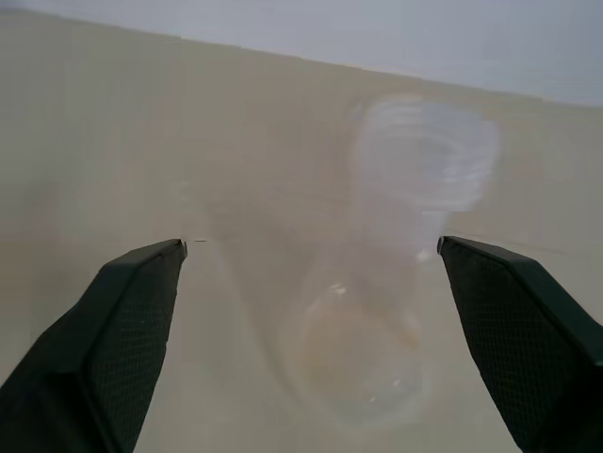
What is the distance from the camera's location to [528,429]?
66 millimetres

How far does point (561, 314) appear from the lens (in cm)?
6.1

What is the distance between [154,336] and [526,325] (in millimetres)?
74

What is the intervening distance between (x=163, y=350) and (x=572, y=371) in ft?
0.263

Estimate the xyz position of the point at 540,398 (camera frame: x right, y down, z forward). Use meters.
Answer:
(0.042, 0.030, 0.063)

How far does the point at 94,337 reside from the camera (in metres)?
0.058

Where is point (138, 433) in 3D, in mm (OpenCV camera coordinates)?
(-30, 40, 69)

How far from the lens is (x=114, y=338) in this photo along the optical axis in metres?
0.062

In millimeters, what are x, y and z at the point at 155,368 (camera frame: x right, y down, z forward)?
(-30, 31, 80)

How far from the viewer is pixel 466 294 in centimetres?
8.9

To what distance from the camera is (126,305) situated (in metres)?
0.066

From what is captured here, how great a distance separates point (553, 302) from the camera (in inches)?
2.50

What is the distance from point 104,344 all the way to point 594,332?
0.258 feet

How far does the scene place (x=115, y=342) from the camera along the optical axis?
62 millimetres

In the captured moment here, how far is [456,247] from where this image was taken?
9.4 centimetres
